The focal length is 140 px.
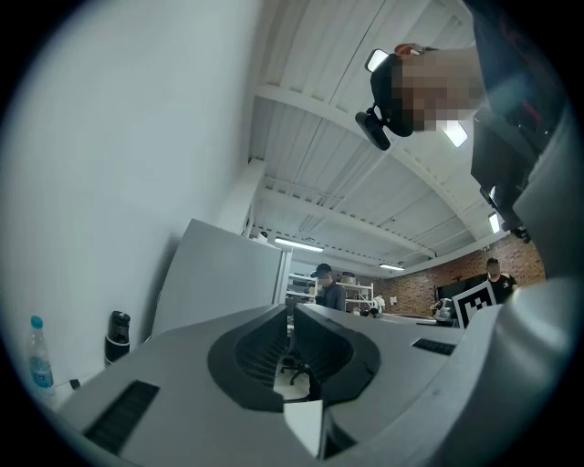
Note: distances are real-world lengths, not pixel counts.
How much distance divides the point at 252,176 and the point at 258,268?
139.6 cm

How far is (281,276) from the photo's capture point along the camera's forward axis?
684 millimetres

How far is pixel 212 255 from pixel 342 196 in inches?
87.52

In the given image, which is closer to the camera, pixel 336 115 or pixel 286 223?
pixel 336 115

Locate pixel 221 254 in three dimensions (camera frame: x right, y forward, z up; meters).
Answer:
(-0.330, 0.598, -0.096)

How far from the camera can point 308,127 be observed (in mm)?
1380

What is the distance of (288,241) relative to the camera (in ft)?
10.052

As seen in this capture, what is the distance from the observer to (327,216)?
8.224 feet

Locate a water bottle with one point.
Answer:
[38,351]

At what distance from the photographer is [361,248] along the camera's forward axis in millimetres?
3738

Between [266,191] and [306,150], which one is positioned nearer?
[306,150]

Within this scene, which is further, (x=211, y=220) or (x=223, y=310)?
(x=211, y=220)

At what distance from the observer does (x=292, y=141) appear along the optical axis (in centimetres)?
157.4

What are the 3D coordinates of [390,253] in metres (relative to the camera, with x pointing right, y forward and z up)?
(2.991, 3.726, -0.606)

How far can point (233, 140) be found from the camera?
1023 millimetres

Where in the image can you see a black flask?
(117, 336)

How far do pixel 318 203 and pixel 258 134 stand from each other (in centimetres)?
153.9

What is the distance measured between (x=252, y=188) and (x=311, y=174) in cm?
93.5

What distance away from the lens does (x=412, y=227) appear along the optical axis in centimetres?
257.2
